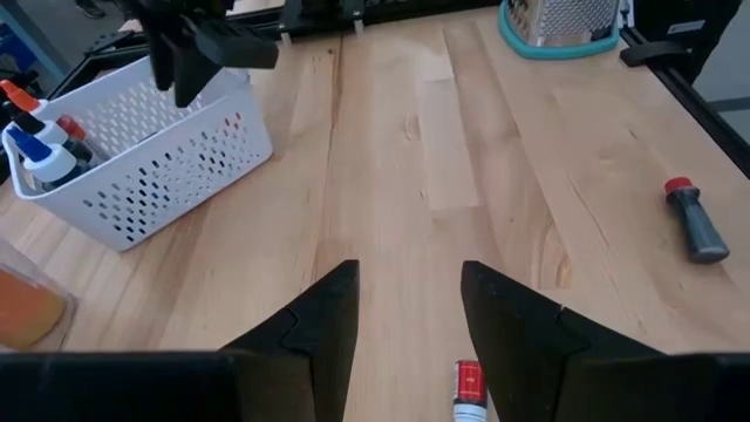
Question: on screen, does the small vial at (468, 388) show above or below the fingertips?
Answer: below

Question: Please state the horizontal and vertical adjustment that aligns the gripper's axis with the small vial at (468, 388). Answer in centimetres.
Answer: right by 4.0 centimetres / down by 10.7 centimetres

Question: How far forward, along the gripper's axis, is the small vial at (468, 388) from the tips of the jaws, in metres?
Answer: approx. 0.068 metres

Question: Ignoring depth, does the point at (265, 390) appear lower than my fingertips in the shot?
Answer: yes

